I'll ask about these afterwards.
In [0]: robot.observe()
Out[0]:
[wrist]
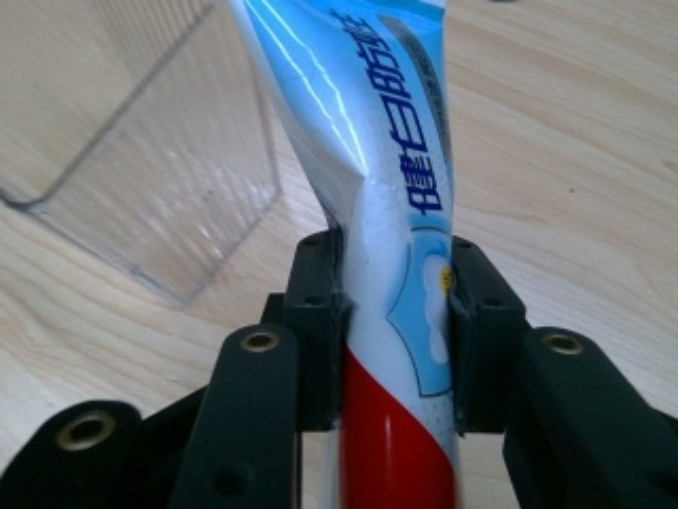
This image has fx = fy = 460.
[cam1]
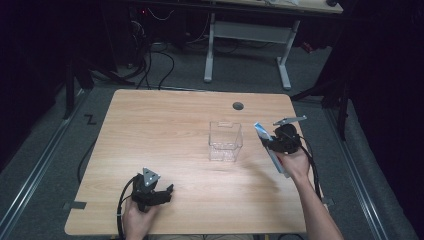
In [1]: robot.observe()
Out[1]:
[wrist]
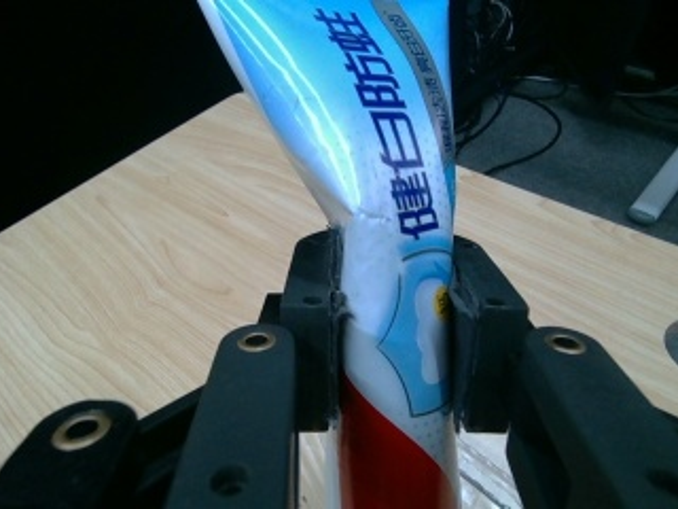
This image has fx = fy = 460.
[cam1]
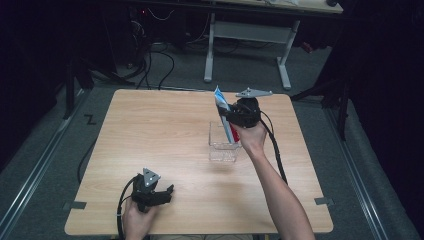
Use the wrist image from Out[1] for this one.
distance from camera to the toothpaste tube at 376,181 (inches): 3.5
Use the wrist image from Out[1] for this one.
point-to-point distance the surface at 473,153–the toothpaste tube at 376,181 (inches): 58.9
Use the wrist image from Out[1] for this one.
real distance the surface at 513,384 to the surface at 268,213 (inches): 14.3
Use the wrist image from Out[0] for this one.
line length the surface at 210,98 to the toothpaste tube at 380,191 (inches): 2.9
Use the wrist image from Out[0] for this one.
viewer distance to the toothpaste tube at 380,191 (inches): 3.4
